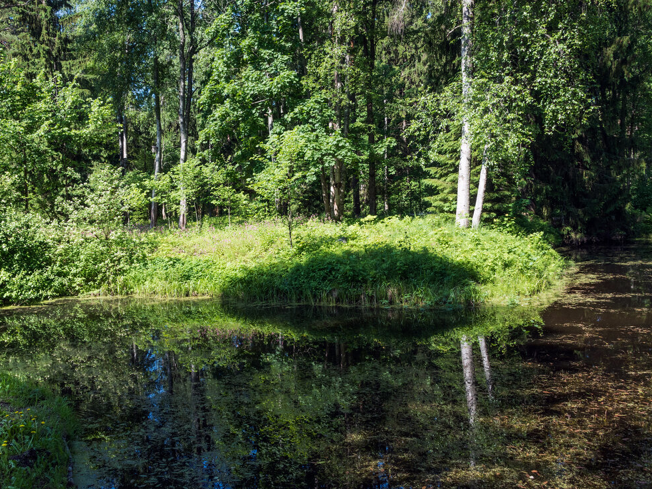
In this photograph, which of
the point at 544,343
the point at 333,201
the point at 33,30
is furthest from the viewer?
the point at 33,30

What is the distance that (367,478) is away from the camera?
386cm

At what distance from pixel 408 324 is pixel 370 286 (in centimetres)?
216

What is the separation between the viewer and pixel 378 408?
525 centimetres

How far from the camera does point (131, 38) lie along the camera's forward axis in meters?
23.8

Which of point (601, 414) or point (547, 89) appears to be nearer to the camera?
point (601, 414)

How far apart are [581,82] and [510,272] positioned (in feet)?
26.9

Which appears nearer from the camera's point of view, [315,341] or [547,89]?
[315,341]

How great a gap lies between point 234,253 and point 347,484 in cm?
1094

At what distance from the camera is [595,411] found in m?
4.97

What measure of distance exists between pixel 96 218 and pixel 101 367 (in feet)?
24.6

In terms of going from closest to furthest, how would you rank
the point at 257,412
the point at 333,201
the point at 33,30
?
the point at 257,412 < the point at 333,201 < the point at 33,30

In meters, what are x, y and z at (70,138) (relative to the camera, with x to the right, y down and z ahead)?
(-8.52, -3.53, 15.45)

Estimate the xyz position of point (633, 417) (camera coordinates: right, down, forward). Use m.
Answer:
(3.11, 1.76, 4.81)

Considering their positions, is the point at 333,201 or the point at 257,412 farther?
the point at 333,201

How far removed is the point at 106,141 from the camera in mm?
16381

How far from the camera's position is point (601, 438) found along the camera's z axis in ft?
14.5

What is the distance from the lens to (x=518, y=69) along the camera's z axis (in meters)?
14.9

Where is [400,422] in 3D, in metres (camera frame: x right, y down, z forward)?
(0.77, 1.85, 4.86)

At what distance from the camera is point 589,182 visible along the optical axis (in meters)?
20.4

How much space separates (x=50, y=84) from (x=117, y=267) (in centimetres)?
718

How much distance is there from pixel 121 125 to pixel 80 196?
320 centimetres

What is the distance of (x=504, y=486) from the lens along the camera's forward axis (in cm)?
370
